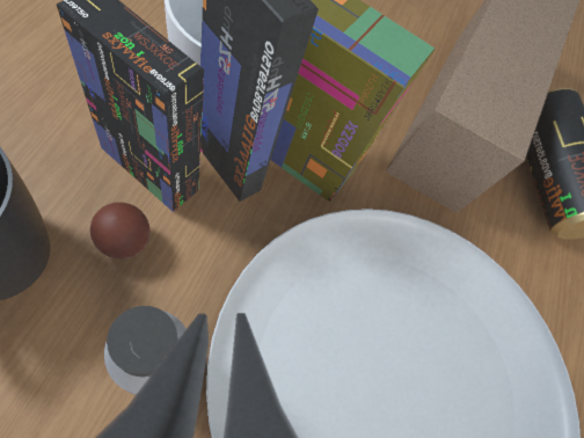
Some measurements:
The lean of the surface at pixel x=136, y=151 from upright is 0 degrees.
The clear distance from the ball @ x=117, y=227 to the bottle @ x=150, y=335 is 5.4 centimetres.
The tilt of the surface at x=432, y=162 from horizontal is 90 degrees.
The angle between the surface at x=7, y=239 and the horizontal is 89 degrees.
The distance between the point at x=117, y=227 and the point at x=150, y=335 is 10.8 centimetres.
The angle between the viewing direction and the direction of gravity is 31 degrees.
